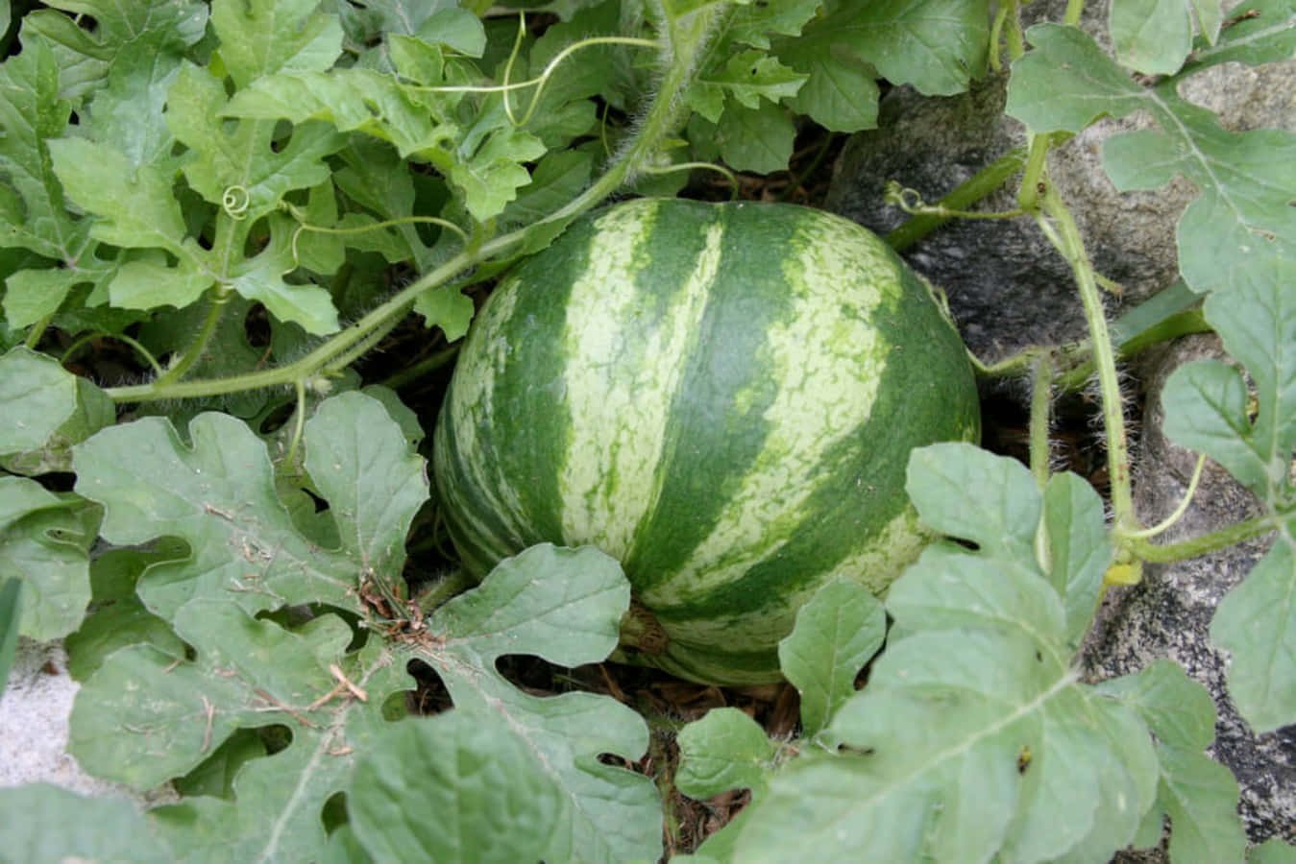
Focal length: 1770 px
Would the watermelon make it through a 10 cm-wide passage? Return JSON.
=> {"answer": false}
